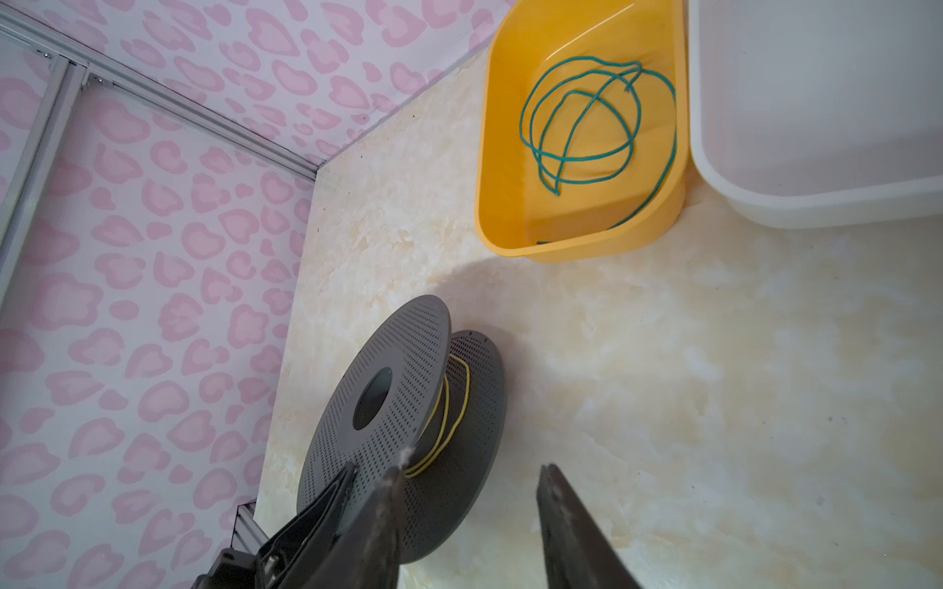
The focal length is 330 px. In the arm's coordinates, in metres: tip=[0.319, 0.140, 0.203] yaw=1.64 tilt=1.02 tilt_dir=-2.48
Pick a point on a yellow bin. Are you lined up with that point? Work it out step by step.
Yellow bin: at (502, 152)
Going straight down, the gripper lands at: (651, 440)
Offset right in the picture ≈ -0.081 m
Offset up in the picture ≈ 0.245 m
Picture right, in the arm's axes = (cos(yaw), sin(yaw)) = (cos(1.64), sin(1.64)) = (-0.069, 0.998)
Picture up, in the arm's axes = (-sin(yaw), cos(yaw)) = (-0.998, -0.069)
Move = offset right × picture right + offset up × picture up = -0.081 × (-0.069, 0.998) + 0.245 × (-0.998, -0.069) = (-0.239, -0.098) m
New position = tip + move = (0.319, 0.140) + (-0.239, -0.098) = (0.080, 0.042) m
Length of the move = √((-0.239)² + (-0.098)²) = 0.258 m
Lined up (within 0.02 m)? 0.258 ≥ 0.02, so no
